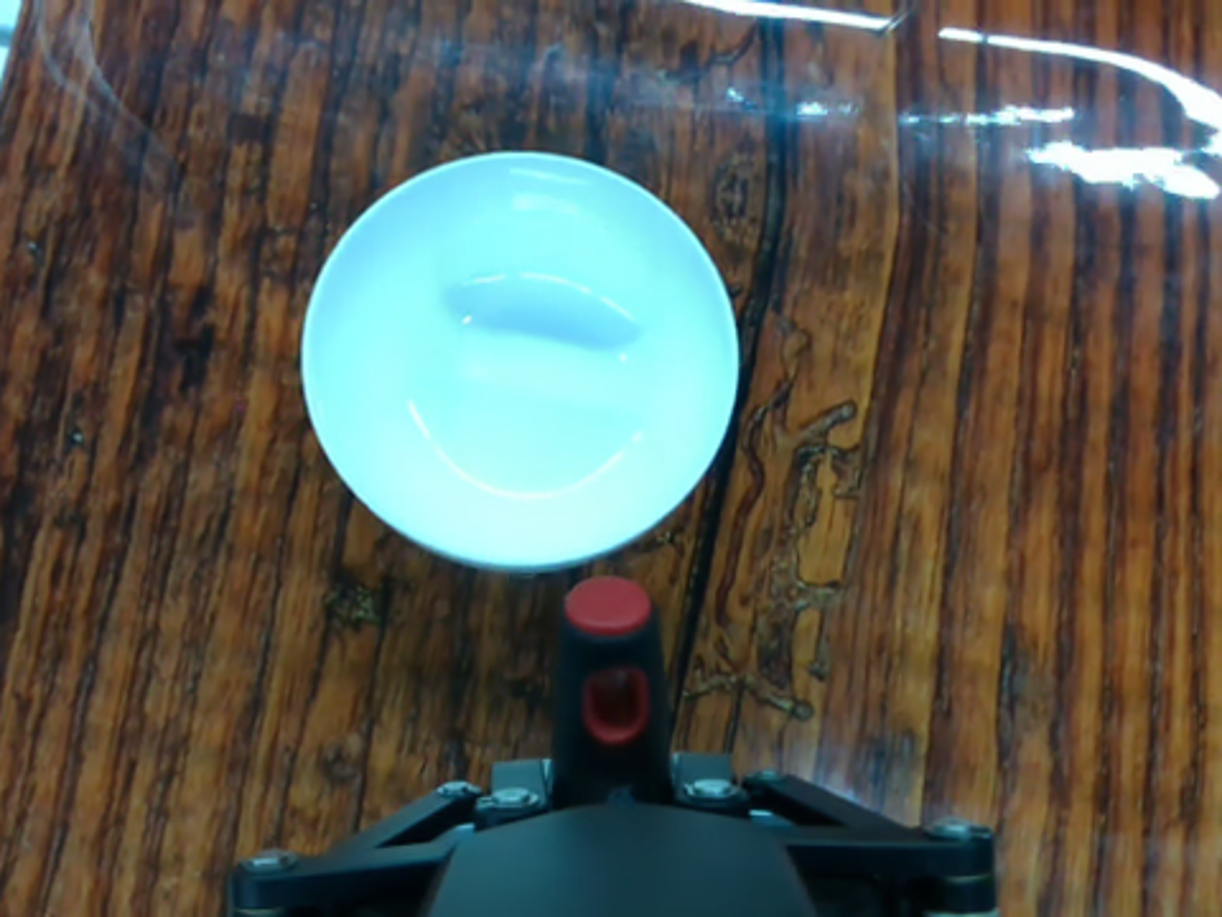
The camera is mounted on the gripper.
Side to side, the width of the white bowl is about 153 millimetres.
